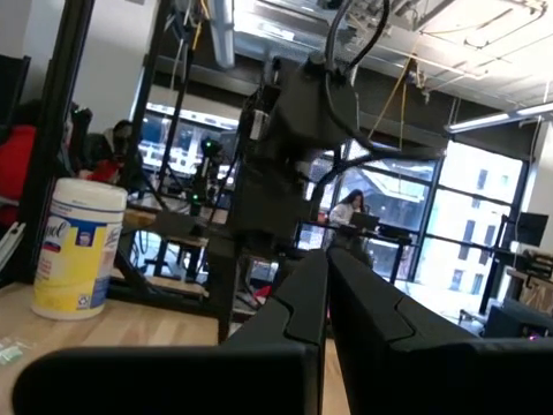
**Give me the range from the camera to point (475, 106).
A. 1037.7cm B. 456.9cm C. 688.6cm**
B. 456.9cm

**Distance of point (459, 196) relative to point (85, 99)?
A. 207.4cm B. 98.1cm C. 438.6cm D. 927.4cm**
C. 438.6cm

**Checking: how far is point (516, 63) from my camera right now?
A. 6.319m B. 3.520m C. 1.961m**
B. 3.520m

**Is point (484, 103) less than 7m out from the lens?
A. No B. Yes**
B. Yes

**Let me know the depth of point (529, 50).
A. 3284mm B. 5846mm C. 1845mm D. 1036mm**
A. 3284mm

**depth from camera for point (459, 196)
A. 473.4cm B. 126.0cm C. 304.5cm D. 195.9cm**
A. 473.4cm

